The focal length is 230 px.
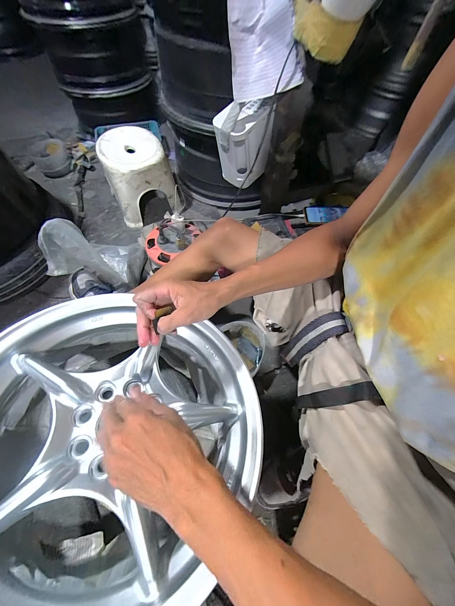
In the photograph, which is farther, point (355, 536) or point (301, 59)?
point (301, 59)

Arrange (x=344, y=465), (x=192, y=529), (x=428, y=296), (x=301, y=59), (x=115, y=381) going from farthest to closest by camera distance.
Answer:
(x=301, y=59) > (x=115, y=381) > (x=344, y=465) > (x=428, y=296) > (x=192, y=529)

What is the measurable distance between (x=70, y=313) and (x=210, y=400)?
11.59 inches

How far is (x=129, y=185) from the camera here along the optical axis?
78.2 centimetres

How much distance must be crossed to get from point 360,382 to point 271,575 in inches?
9.13

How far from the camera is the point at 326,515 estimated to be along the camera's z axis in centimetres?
27.2

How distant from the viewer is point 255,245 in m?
0.528

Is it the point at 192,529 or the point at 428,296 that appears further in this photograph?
the point at 428,296

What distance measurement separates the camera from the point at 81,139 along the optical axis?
108.1 cm

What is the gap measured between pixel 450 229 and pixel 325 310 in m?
0.215

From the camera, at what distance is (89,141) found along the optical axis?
1.088m

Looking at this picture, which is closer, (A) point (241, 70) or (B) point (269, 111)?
(A) point (241, 70)

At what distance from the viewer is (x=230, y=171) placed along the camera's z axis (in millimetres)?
625

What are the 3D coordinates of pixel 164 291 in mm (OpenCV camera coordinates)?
(-89, -16, 328)

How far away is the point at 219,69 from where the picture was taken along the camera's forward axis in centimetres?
60.3

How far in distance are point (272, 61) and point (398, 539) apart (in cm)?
76.0

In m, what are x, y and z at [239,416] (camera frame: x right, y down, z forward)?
(0.019, 0.184, 0.371)

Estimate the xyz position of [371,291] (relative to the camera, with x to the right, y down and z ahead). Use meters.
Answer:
(0.194, -0.016, 0.309)

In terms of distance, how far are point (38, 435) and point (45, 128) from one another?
143.8 centimetres

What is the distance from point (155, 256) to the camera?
30.59 inches

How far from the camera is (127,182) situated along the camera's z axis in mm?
775

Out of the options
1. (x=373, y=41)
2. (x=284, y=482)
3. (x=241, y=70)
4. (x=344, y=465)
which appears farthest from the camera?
(x=373, y=41)

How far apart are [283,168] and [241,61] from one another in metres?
0.241
